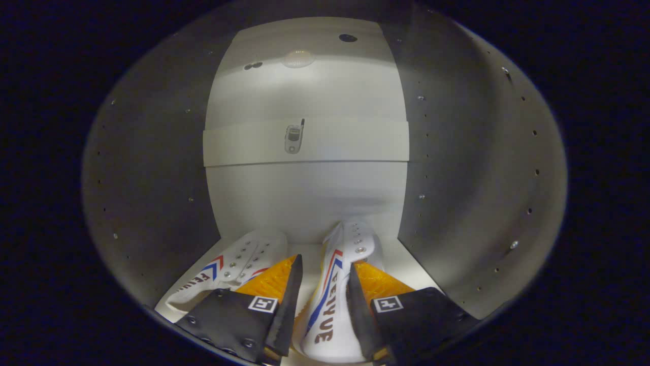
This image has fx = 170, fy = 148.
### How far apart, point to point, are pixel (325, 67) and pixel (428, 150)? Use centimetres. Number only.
22.2

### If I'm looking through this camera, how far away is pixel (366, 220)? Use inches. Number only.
10.4

